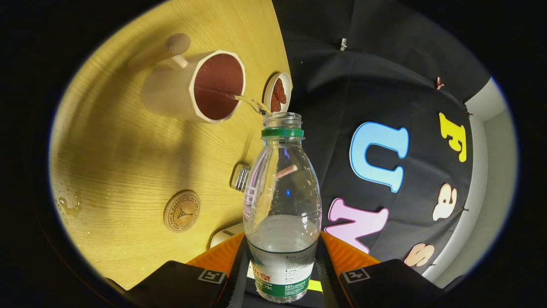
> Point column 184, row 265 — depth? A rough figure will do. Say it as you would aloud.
six centimetres
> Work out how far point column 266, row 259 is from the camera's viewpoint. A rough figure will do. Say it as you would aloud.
nine centimetres
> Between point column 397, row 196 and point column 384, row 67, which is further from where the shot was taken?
point column 384, row 67
